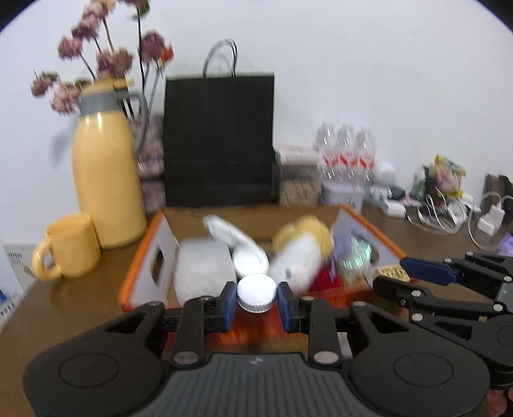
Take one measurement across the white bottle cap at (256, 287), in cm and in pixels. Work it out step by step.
Actual size ≈ 2.6 cm
Endpoints: (256, 273), (256, 313)
Size in pixels = 313 − 273 = 40 px
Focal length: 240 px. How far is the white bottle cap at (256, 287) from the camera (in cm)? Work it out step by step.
Depth = focal length × actual size ÷ size in pixels = 240 × 2.6 ÷ 40 = 15.6 cm
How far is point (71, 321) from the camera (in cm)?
22.9
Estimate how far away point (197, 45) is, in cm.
47.7
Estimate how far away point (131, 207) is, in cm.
41.3
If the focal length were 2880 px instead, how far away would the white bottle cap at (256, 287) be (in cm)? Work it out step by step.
Depth = focal length × actual size ÷ size in pixels = 2880 × 2.6 ÷ 40 = 187.2 cm
